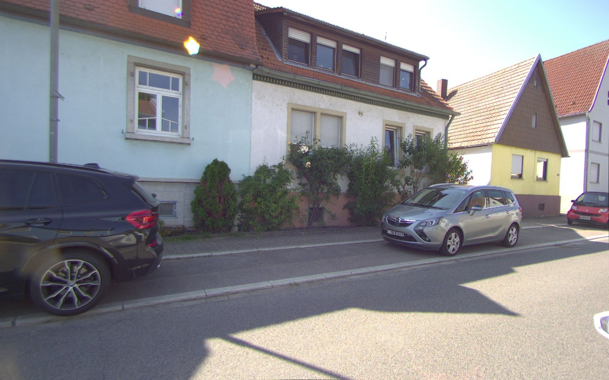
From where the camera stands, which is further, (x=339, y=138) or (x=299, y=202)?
(x=339, y=138)

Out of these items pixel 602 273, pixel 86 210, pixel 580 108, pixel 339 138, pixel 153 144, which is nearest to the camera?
pixel 86 210

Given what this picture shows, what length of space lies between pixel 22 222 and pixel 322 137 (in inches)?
331

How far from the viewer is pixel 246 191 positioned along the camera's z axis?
28.6 feet

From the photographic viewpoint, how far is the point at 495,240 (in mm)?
9042

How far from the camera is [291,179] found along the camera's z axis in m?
9.89

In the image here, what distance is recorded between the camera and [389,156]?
1277 centimetres

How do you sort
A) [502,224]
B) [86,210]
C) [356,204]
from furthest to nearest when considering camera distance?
1. [356,204]
2. [502,224]
3. [86,210]

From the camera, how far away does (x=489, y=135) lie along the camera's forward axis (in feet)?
50.1

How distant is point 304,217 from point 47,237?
7361 millimetres

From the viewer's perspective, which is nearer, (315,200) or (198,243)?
(198,243)

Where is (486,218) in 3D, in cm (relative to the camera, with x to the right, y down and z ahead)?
(453, 63, 790)

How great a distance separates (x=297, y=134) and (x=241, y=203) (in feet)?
9.46

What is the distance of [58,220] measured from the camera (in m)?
3.33

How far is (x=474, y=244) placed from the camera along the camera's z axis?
8371 mm

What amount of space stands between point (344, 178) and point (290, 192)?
2225mm

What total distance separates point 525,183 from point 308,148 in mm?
13706

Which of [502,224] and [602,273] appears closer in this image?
[602,273]

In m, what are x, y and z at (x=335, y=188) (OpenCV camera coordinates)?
(0.94, -0.11, 10.40)

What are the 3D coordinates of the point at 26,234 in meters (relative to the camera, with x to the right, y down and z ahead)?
(-2.92, 0.43, 3.25)

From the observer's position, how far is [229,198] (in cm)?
828

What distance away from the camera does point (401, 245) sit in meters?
7.80

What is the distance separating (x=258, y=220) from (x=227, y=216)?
43.8 inches
